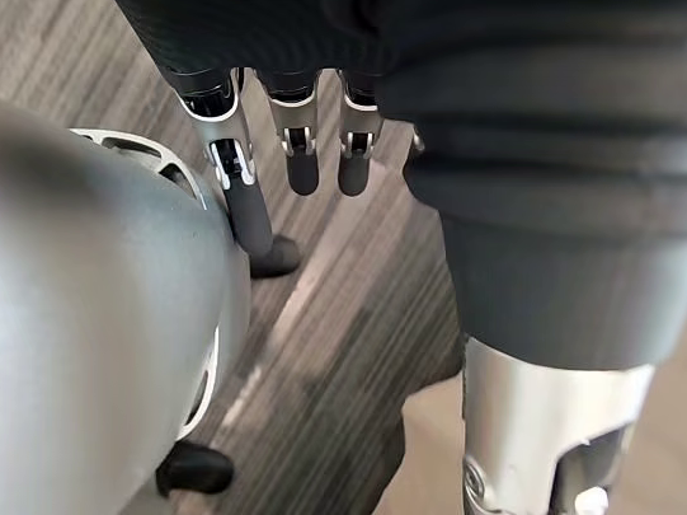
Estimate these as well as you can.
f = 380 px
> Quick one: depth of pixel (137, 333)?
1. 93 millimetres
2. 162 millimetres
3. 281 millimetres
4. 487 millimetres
1
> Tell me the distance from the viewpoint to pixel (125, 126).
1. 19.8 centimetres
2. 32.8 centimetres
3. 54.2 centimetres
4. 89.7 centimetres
3
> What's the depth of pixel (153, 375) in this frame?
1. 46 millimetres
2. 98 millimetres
2
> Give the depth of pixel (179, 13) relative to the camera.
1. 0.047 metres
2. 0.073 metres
2
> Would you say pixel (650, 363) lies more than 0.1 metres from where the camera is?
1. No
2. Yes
1
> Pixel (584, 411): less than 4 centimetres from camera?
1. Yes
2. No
2
